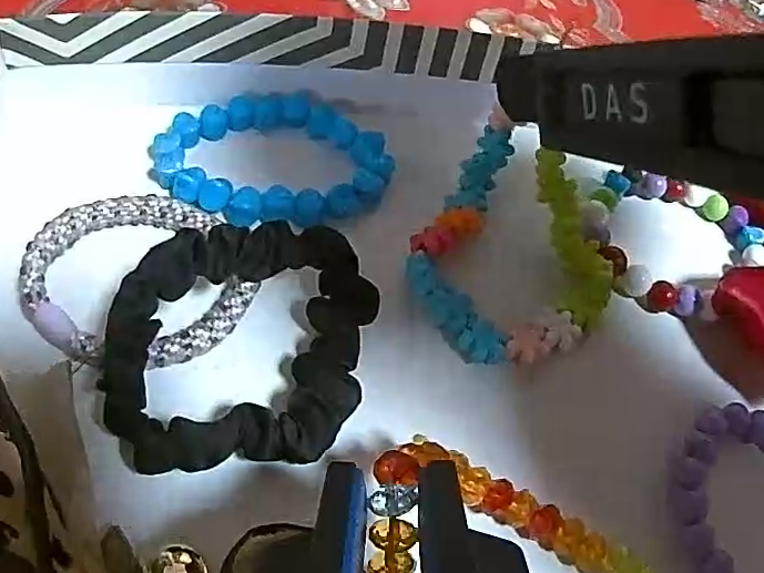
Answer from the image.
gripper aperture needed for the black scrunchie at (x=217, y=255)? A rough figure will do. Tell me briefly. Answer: The physical width of the black scrunchie at (x=217, y=255) comes out to 6 centimeters.
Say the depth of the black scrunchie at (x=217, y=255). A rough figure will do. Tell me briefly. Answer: From the viewpoint of this photo, the black scrunchie at (x=217, y=255) is 16 centimeters away.
